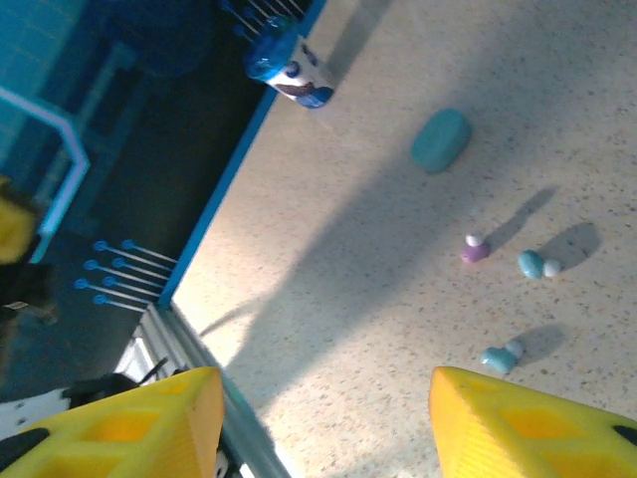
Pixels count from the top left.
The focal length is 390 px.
### Compared with the closed teal case at pixel (x=441, y=139), is pixel (x=357, y=246) closer to the camera?
[A] No
[B] Yes
A

### Between pixel (x=553, y=202) and pixel (x=522, y=428), what's closest to the camera?
[A] pixel (x=553, y=202)
[B] pixel (x=522, y=428)
B

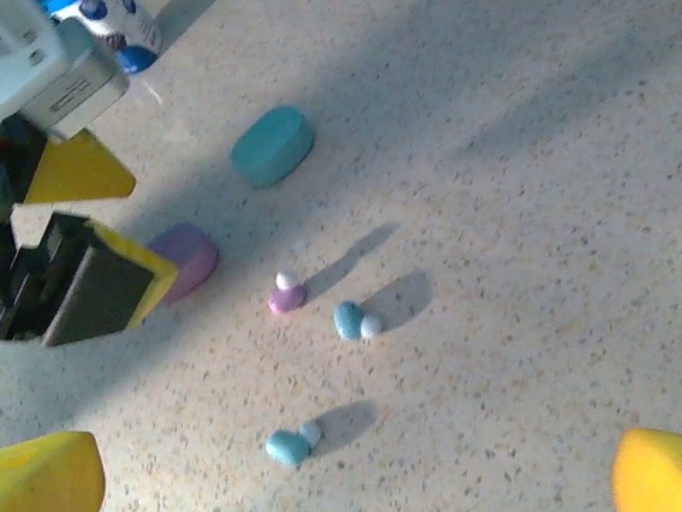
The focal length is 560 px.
### Compared with pixel (x=338, y=426), is pixel (x=668, y=371) closer to the camera?
[A] Yes
[B] No
A

### Between pixel (x=634, y=112) and pixel (x=299, y=65), what's closest to the camera?
[A] pixel (x=299, y=65)
[B] pixel (x=634, y=112)
B

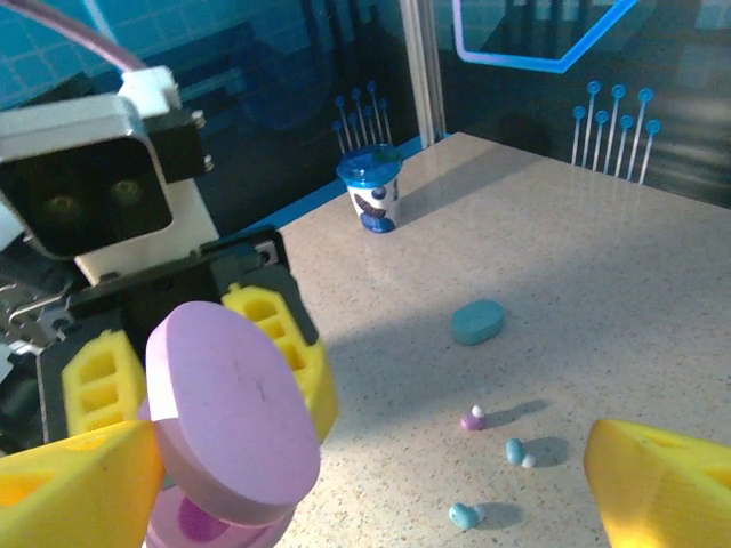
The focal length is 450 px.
### Compared with the speckled table at pixel (x=594, y=263), is pixel (x=537, y=409) closer to the camera?
[A] Yes
[B] No
A

### Between the teal oval case at pixel (x=478, y=321) and the tiny pastel plastic earbuds at pixel (x=471, y=420), what's closest to the camera?
[A] the tiny pastel plastic earbuds
[B] the teal oval case
A

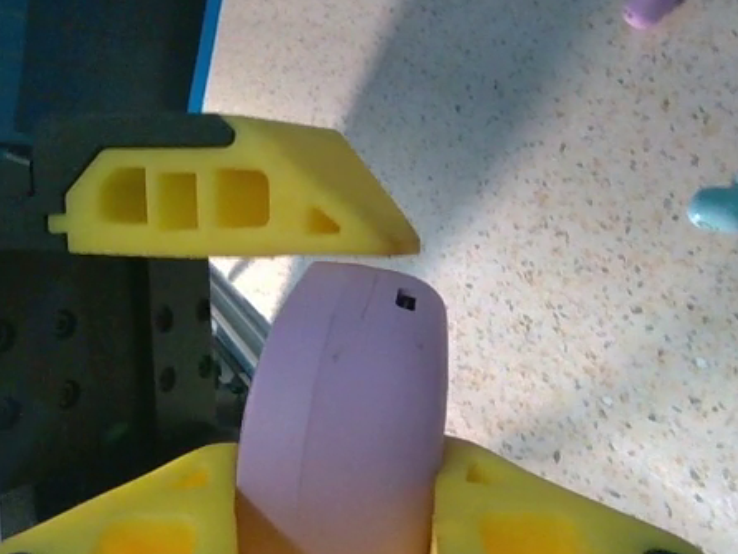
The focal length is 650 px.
### Compared with the pink-purple case at pixel (x=349, y=417), is the bench at pixel (x=540, y=253) closer to the camera?
[A] No
[B] Yes
A

### Between pixel (x=664, y=324) and pixel (x=169, y=85), what's closest to the camera?
[A] pixel (x=664, y=324)
[B] pixel (x=169, y=85)
A

